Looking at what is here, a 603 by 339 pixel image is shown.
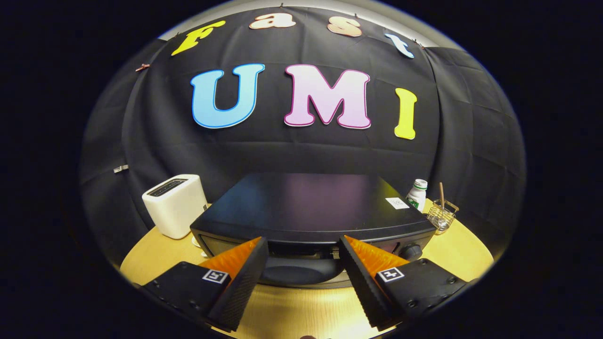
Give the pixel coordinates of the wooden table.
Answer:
[301, 310]

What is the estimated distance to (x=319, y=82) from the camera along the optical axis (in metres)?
0.508

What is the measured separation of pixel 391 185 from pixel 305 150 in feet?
1.626

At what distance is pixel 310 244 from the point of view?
0.463ft

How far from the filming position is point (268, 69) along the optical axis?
0.459 metres

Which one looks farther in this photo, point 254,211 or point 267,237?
point 254,211

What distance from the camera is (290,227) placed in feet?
0.542

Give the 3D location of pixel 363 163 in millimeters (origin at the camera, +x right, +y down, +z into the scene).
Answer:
(257, -61, 649)

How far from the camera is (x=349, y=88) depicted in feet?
1.735

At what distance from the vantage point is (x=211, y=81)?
430 millimetres

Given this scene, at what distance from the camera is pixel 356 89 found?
535 millimetres

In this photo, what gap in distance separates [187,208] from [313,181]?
0.385 meters

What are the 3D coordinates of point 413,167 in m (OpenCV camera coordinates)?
(0.606, -0.050, 0.709)

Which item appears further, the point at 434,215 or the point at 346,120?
the point at 346,120

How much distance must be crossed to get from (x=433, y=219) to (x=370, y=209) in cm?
39.8

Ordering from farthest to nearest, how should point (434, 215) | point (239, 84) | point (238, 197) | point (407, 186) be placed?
point (407, 186), point (239, 84), point (434, 215), point (238, 197)

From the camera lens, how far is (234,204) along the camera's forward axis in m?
0.207

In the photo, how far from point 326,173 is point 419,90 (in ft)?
2.600
